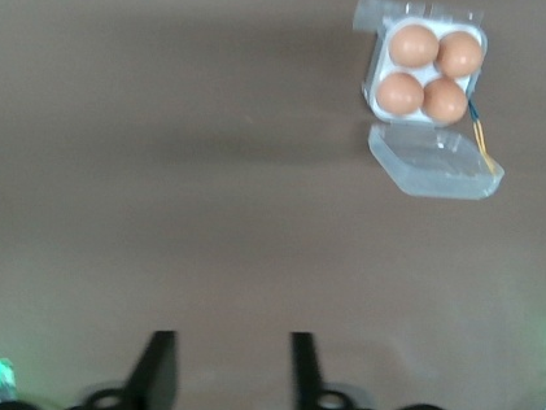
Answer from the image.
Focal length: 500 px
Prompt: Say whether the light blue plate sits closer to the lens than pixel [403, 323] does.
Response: This image doesn't seem to have a light blue plate in it.

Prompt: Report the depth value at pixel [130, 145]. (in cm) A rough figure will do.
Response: Looks like 50 cm.

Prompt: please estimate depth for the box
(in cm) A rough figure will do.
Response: 47 cm, roughly.

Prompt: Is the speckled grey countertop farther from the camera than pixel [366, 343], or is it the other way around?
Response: I don't see a speckled grey countertop.

